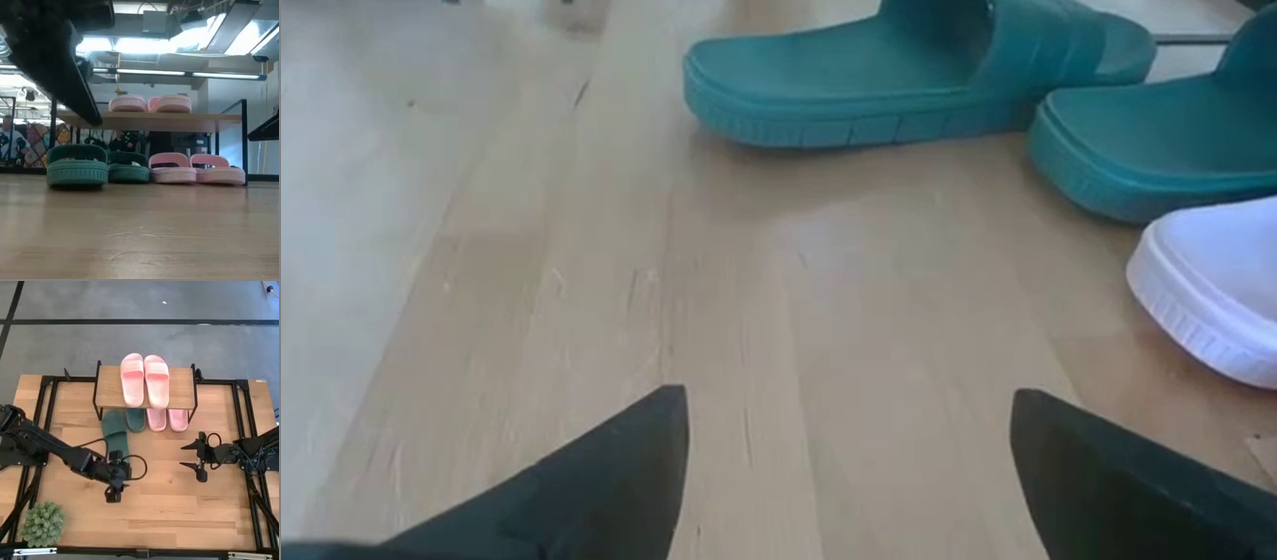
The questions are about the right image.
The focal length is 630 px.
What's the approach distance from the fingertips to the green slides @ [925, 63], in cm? 24.7 cm
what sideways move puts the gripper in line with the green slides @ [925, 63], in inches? right: 2.1 in
